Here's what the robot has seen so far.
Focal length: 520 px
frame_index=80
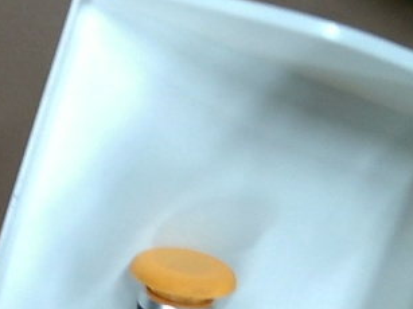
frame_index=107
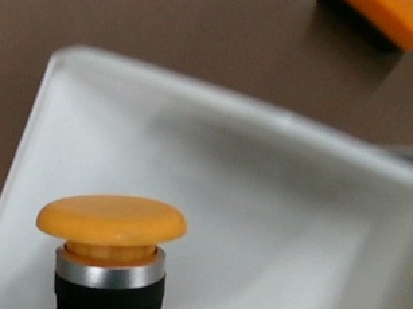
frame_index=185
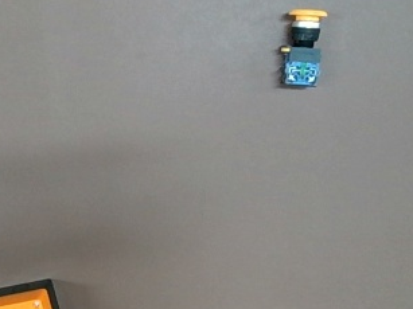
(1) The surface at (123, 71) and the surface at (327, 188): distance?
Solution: It comes to 26.8 cm.
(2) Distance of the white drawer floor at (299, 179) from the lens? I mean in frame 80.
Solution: 21.2 cm.
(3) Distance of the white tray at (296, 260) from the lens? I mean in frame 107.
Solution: About 22.2 cm.
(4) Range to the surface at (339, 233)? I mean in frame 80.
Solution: The camera is 21.6 cm from the surface at (339, 233).
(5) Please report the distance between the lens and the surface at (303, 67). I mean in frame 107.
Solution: That's 44.6 cm.
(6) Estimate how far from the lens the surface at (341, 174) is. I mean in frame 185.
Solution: Around 61.6 cm.
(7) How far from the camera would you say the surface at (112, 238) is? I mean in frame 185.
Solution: Maybe 60.4 cm.
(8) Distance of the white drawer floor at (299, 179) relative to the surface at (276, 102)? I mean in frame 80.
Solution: I get 3.3 cm.
